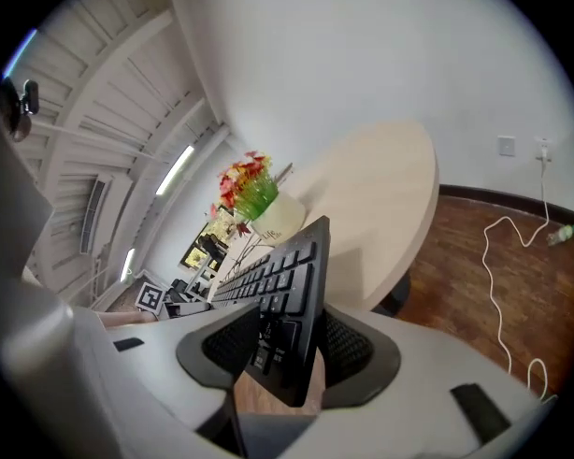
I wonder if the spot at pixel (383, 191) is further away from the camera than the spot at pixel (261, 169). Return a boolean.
False
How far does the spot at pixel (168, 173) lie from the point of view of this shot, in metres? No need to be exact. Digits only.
2.29
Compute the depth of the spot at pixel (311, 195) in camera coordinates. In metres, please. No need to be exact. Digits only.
0.38
